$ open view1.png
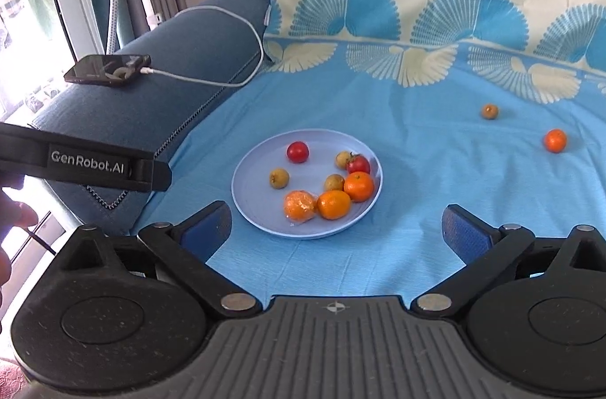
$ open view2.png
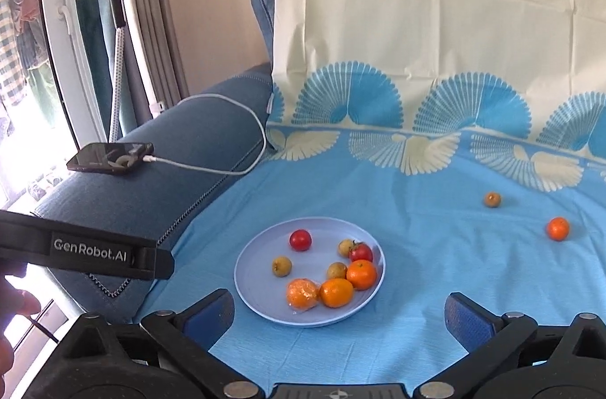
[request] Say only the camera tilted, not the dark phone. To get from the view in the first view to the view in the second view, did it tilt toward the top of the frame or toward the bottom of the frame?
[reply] toward the top of the frame
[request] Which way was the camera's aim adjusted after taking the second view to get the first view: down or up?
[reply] down
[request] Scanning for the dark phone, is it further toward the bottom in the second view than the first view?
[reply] yes
